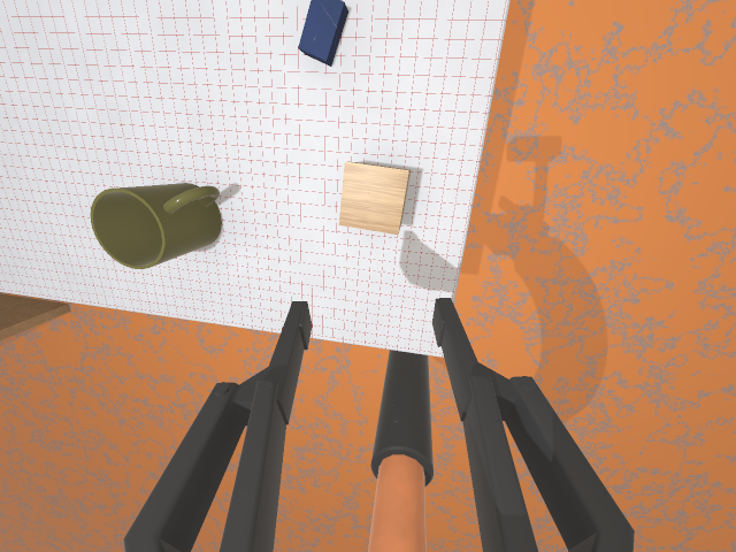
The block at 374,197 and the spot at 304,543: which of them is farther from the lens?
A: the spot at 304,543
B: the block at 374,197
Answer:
A
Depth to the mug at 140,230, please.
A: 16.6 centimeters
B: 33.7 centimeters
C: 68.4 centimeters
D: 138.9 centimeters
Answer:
B
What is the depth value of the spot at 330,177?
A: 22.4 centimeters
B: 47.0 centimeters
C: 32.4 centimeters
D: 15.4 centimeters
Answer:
C
